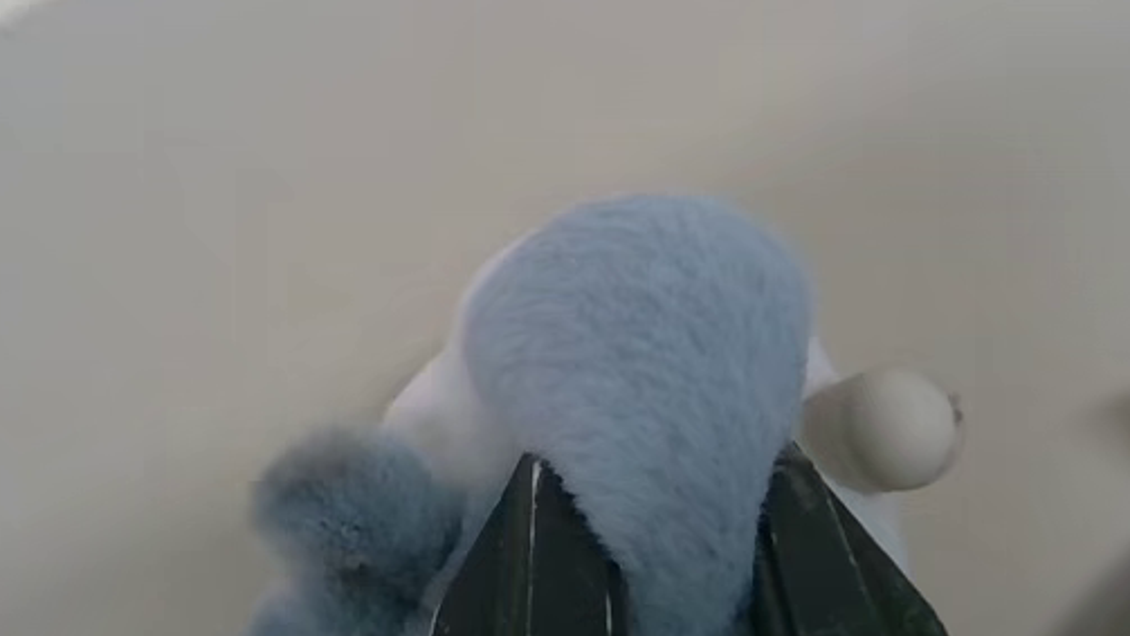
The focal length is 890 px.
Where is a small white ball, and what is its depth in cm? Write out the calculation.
Position in the image: (901, 421)
Opposite edges: (903, 369), (903, 488)
Apparent span = 488 - 369 = 119 px
Physical span ~ 1.5 cm
Depth = focal length * physical span / apparent span = 890 * 1.5 / 119 = 11.2 cm
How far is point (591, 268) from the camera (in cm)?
8.5
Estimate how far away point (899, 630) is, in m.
0.065
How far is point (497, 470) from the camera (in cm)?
8.7
